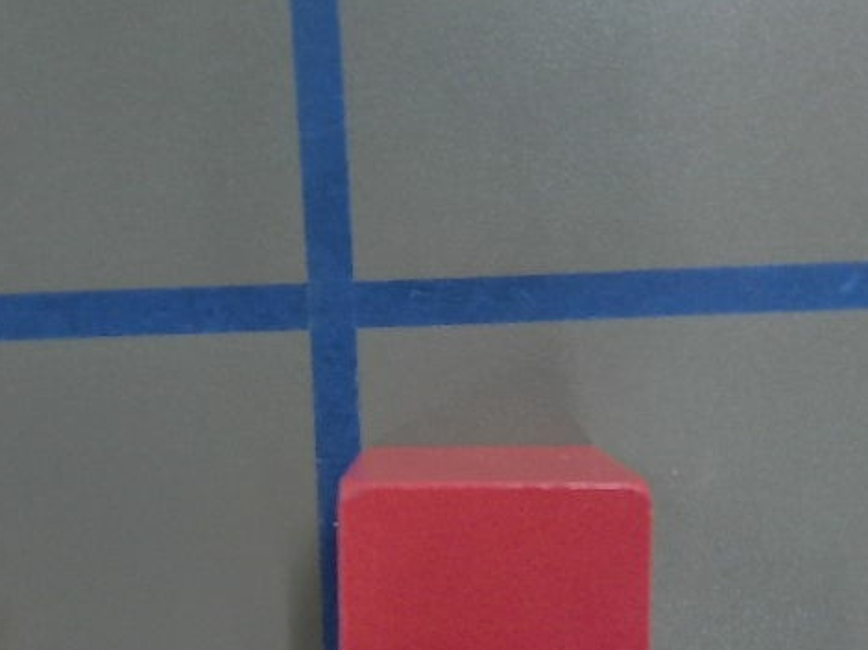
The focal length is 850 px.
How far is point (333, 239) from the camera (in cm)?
18.1
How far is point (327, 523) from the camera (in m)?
0.187
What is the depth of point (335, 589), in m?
0.189
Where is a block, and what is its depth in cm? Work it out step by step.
Position in the image: (497, 567)
Opposite edges: (342, 611), (647, 611)
Size in the image = 647 - 342 = 305 px
True size: about 4.9 cm
Distance from the camera = focal length * true size / size in the image = 850 * 4.9 / 305 = 13.7 cm
